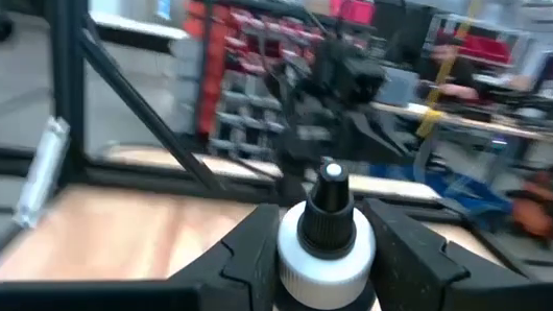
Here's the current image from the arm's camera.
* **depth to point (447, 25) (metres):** 4.27
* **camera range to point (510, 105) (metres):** 3.32
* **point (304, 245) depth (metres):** 0.09
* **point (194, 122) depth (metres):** 2.53
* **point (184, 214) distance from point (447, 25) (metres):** 4.76
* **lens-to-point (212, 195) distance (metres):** 0.58
